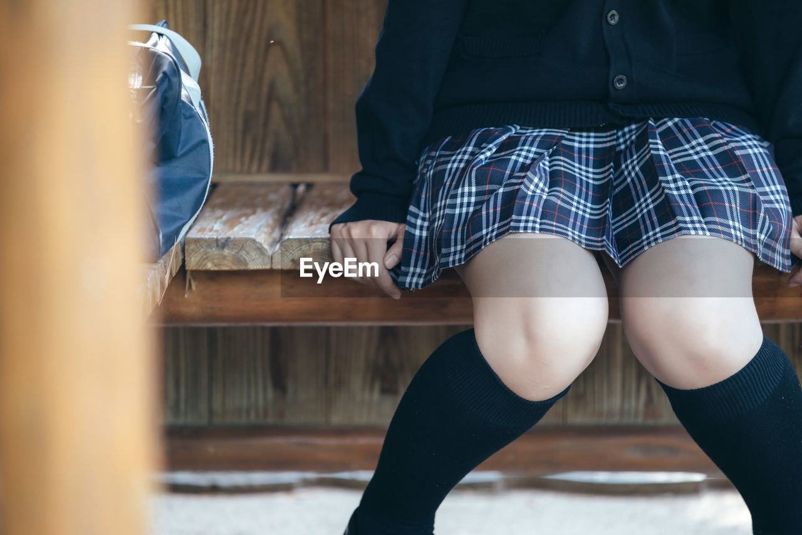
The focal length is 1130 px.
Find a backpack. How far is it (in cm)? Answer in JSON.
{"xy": [171, 134], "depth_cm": 107.1}
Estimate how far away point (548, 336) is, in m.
0.991
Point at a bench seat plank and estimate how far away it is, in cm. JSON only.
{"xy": [238, 227], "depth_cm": 120.6}
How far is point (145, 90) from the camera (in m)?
1.039
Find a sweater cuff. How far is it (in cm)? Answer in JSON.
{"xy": [374, 209], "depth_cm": 114.6}
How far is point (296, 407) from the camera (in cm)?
153.7
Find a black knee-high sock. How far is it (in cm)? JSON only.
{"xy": [442, 438], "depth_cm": 101.7}
